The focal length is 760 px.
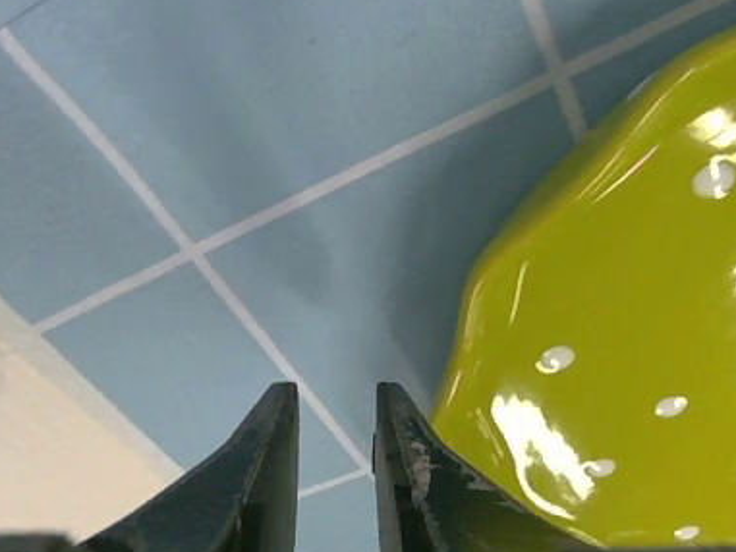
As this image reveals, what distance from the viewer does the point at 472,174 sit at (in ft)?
0.498

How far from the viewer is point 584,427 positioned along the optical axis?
18.2 centimetres

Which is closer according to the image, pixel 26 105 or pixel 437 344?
pixel 26 105

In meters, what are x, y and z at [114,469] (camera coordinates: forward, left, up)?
(0.203, 0.070, -0.053)

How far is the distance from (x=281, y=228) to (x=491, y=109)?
4.9cm

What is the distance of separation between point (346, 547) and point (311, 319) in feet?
0.304

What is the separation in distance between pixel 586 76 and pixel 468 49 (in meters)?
0.023

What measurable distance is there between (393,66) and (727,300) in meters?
0.085

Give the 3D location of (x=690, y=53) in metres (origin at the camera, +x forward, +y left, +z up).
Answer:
(0.130, -0.055, 0.038)

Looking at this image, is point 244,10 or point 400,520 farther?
point 244,10

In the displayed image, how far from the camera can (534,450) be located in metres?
0.186

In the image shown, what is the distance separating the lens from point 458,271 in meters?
0.167

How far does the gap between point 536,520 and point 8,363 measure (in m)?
0.142

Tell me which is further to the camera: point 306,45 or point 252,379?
point 252,379

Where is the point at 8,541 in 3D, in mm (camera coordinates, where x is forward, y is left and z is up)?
(34, 17, -12)

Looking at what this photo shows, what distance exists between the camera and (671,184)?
141 mm

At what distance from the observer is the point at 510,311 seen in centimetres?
16.0

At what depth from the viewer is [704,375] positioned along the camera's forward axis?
17.2 centimetres

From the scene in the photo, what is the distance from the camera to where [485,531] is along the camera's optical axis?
0.251 ft

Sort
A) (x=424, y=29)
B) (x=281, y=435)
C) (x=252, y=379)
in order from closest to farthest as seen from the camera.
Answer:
(x=281, y=435) < (x=424, y=29) < (x=252, y=379)

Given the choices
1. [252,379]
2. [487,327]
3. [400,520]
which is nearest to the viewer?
[400,520]

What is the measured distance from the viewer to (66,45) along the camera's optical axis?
0.432 ft

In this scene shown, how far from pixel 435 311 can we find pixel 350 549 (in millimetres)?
97
